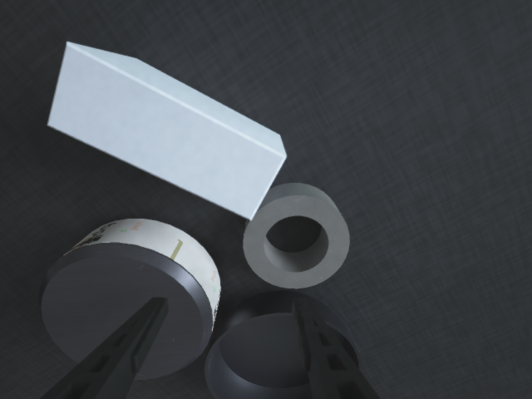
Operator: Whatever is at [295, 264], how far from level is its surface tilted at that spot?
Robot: ~90°
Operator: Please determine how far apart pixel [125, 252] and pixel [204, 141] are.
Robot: ~3 inches
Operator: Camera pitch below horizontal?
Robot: ~69°
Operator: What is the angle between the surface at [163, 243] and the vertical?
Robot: ~0°
